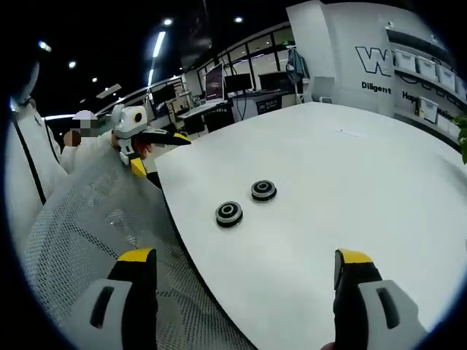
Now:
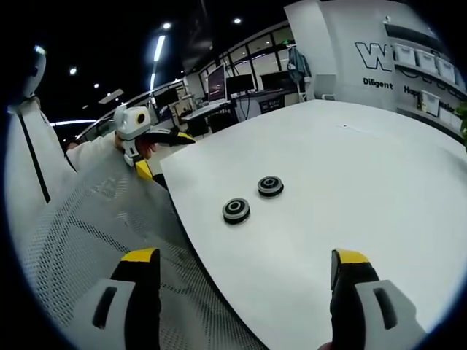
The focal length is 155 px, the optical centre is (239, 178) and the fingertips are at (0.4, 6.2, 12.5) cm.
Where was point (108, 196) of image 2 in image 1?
[103, 194]
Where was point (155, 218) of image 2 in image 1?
[148, 216]
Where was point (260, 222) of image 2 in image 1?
[254, 226]
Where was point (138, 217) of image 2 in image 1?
[132, 215]
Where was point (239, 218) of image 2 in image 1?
[231, 222]
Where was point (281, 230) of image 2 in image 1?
[273, 234]
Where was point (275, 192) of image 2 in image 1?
[268, 197]
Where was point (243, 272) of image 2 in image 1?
[236, 275]
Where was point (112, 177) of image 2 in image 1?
[108, 174]
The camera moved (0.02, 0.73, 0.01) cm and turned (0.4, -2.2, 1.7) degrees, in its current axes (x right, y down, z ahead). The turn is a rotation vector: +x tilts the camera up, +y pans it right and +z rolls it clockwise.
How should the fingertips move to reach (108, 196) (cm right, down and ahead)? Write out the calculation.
In image 1: (103, 194)
Lens distortion: too large to triangulate
Depth by eye ~ 17.8 cm
Right of the camera ~ -20.9 cm
Down from the camera ~ 2.8 cm
Offset = (right, down, depth) - fingertips = (-20.9, 2.8, 17.8) - (0.4, 6.2, 12.5) = (-21.3, -3.4, 5.3) cm
Between the fingers? no
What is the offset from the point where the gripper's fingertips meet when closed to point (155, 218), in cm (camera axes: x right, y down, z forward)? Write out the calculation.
In image 1: (148, 216)
Lens distortion: too large to triangulate
Depth by eye ~ 25.4 cm
Right of the camera ~ -16.0 cm
Down from the camera ~ 7.5 cm
Offset = (right, down, depth) - fingertips = (-16.0, 7.5, 25.4) - (0.4, 6.2, 12.5) = (-16.4, 1.3, 12.9) cm
Between the fingers? no
